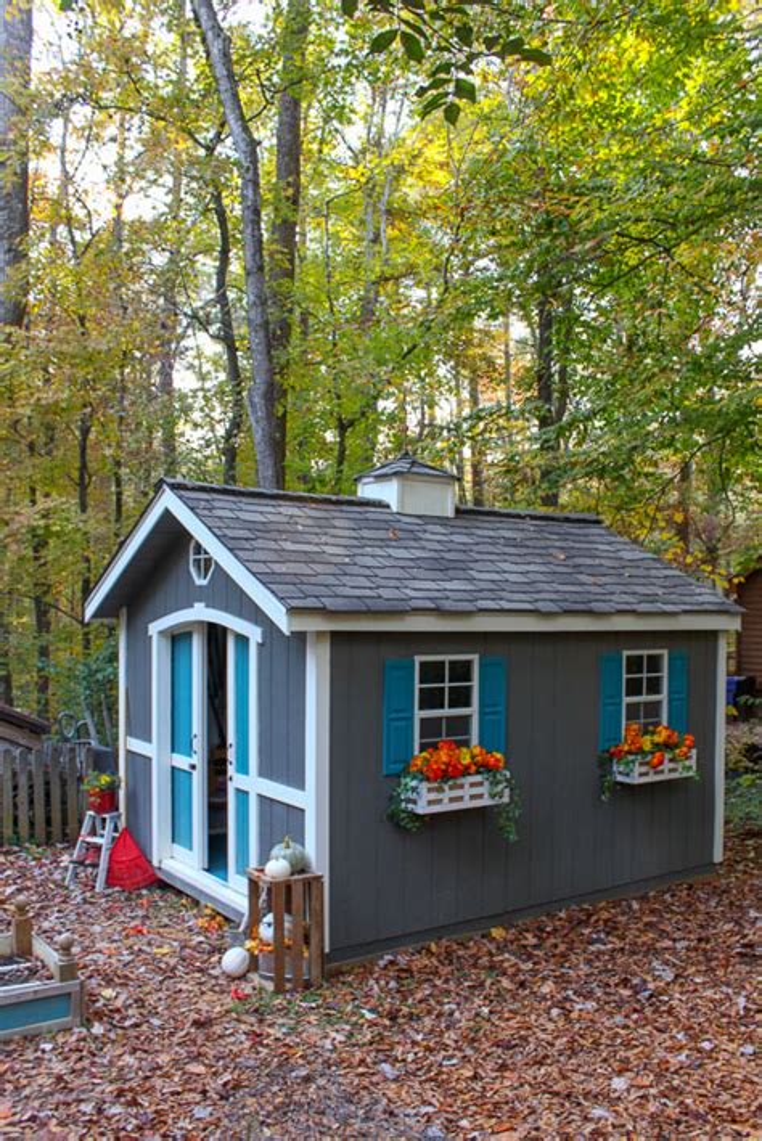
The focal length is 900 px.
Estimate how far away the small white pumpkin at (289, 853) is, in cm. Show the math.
Edge pixels: (271, 849), (309, 870)
True size ≈ 27.5 cm
Size in pixels = √((309 − 271)² + (870 − 849)²) = 43 px
Distance from the camera = focal length × true size ÷ size in pixels = 900 × 27.5 ÷ 43 = 575.6 cm
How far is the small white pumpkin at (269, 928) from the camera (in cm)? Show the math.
Edge pixels: (258, 928), (291, 928)
True size ≈ 20.9 cm
Size in pixels = 291 − 258 = 33 px
Distance from the camera = focal length × true size ÷ size in pixels = 900 × 20.9 ÷ 33 = 570.0 cm
